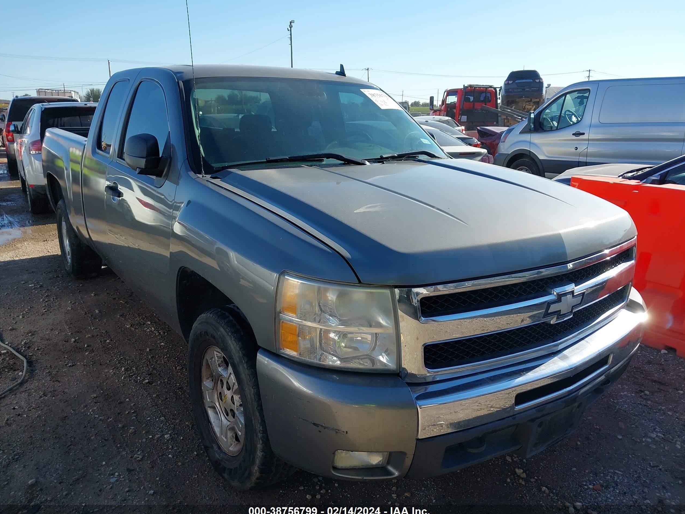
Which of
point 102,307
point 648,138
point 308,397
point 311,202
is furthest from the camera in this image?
point 648,138

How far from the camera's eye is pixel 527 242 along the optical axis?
2.03m

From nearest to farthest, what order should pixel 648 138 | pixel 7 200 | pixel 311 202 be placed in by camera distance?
pixel 311 202
pixel 648 138
pixel 7 200

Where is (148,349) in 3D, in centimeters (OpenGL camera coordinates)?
(-145, -69, -396)

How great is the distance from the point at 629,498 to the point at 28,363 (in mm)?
3778

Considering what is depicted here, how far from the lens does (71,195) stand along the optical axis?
182 inches

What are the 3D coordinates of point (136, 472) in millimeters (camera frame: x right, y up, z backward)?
(-1014, -1058, -2609)

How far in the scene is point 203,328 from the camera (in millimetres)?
2373

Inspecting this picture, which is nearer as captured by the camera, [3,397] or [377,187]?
[377,187]

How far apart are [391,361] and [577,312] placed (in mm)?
963

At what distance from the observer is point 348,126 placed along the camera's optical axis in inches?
133

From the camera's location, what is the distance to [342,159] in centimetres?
300

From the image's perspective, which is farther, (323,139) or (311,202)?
(323,139)

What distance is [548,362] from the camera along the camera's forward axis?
209cm

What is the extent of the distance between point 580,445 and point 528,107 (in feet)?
77.3

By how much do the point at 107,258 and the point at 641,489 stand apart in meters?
3.68

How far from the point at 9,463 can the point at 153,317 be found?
194 centimetres

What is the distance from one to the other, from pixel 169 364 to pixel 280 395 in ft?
6.89

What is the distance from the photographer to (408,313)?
1811 millimetres

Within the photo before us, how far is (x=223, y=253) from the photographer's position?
2.22 m

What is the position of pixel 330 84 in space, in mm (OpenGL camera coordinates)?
(-81, 1177, -3618)

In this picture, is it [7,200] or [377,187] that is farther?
[7,200]

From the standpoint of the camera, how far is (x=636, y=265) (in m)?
4.11
